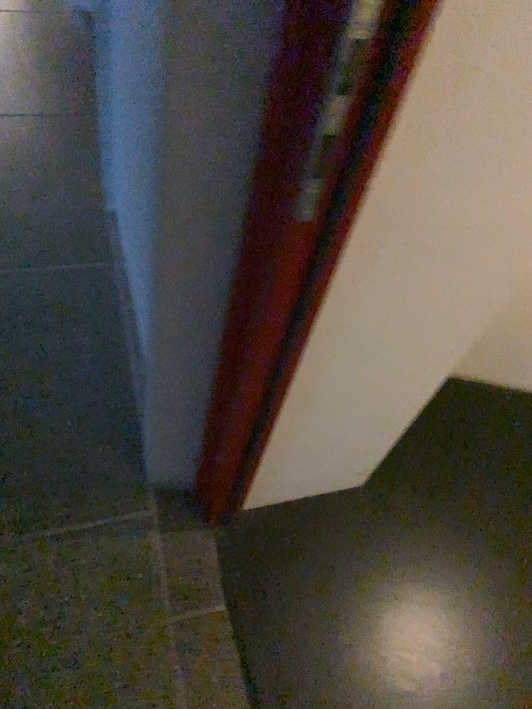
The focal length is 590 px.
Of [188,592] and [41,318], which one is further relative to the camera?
[41,318]

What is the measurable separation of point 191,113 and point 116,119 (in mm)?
1231

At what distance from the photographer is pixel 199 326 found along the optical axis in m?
0.84

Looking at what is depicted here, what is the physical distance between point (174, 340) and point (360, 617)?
727 mm

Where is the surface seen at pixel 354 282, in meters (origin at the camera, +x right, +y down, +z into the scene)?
(0.11, -0.08, 0.71)

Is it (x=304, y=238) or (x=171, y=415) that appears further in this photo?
(x=171, y=415)

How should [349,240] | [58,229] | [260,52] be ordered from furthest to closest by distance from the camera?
[58,229], [349,240], [260,52]

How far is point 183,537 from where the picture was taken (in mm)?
1230

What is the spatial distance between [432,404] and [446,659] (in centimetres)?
59

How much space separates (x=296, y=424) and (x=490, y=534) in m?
0.67

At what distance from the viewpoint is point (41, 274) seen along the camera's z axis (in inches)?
62.1

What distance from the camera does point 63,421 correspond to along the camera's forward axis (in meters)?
1.34

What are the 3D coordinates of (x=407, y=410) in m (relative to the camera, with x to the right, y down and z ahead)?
(0.25, 0.11, 1.05)

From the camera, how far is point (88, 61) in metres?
2.19

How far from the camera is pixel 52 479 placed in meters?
1.26

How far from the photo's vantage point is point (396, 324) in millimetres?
801

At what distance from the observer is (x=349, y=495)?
1.35m

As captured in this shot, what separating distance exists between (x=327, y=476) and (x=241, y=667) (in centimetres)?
40

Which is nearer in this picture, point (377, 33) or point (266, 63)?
point (377, 33)

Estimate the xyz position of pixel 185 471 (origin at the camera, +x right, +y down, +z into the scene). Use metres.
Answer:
(-0.17, 0.26, 1.22)

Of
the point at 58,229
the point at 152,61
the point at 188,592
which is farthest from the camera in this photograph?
the point at 58,229

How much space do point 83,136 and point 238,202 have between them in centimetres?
153

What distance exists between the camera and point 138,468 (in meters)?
1.28
